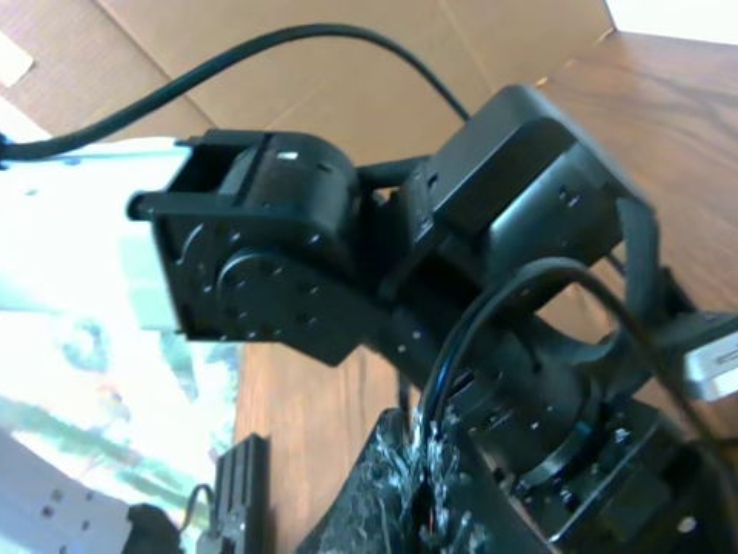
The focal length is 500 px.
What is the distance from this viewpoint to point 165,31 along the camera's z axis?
2.343 feet

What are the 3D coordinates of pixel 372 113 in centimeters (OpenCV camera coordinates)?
(0.8, -26.4, 80.4)

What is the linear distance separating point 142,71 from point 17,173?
66.6cm

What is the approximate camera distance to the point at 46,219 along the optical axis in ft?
0.505

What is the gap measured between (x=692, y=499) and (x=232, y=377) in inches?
37.85

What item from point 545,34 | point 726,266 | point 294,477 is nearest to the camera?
point 726,266

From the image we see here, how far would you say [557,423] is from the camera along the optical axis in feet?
0.634

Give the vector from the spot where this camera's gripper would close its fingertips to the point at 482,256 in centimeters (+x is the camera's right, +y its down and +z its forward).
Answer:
(3.4, -4.2, 8.3)

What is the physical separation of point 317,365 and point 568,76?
1.947 feet

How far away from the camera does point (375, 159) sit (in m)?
0.843

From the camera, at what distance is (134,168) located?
0.171m

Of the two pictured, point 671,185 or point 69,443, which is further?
point 69,443

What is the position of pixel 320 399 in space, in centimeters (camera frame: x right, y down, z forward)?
(-5.7, 14.8, 61.1)

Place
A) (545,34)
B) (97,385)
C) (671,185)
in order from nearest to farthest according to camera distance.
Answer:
(671,185)
(545,34)
(97,385)

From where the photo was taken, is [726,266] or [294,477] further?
[294,477]

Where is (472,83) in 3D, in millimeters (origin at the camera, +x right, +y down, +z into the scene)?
(170, -314, 797)

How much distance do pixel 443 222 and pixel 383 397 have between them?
39.8 centimetres

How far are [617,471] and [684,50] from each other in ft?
2.176

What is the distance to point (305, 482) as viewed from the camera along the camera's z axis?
0.529m

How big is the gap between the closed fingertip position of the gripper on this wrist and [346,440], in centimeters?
45.9

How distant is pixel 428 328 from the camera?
0.614 feet

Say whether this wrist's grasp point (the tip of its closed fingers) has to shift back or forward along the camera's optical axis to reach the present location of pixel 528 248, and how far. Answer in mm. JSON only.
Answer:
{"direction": "forward", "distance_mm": 75}

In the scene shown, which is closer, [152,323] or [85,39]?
[152,323]

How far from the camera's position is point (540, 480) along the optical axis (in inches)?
7.79

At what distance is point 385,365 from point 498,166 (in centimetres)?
43.9

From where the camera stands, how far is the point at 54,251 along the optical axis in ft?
0.525

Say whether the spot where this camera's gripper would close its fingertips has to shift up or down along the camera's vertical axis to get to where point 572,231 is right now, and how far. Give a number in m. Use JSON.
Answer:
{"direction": "up", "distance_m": 0.050}
